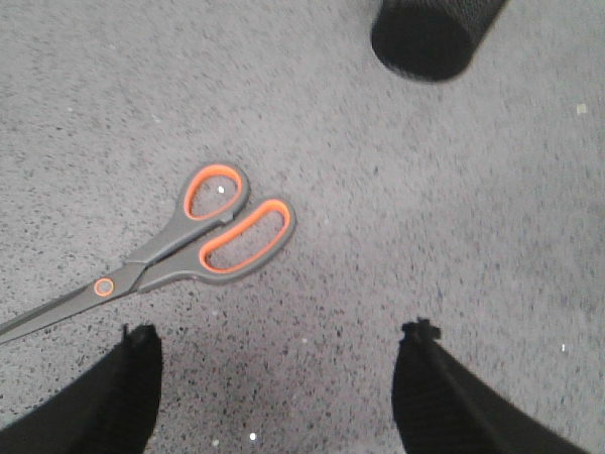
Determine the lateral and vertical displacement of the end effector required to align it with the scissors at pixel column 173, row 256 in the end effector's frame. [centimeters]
6.2 centimeters to the left, 5.0 centimeters down
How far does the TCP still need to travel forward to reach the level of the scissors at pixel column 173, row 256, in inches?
~6.7 inches
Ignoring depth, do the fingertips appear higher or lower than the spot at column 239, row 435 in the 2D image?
higher
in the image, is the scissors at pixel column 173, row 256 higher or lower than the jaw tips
higher
